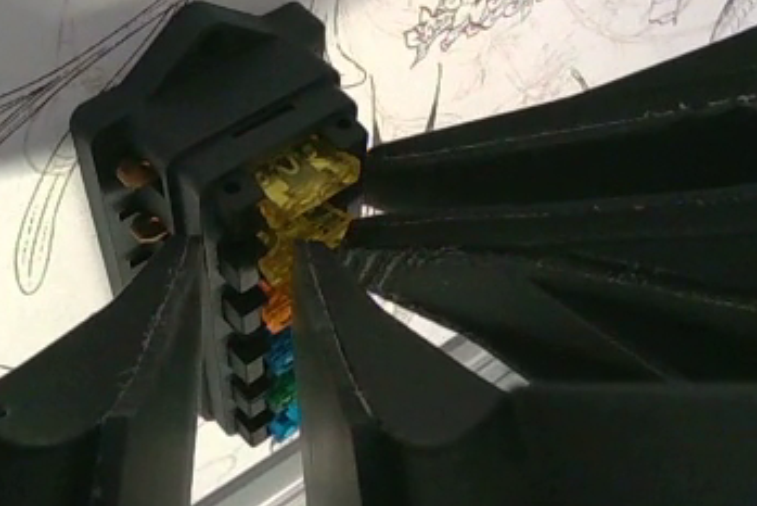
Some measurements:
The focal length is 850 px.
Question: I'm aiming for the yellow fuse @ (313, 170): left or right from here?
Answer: Right.

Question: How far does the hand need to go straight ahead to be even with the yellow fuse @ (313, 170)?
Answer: 1.0 cm.

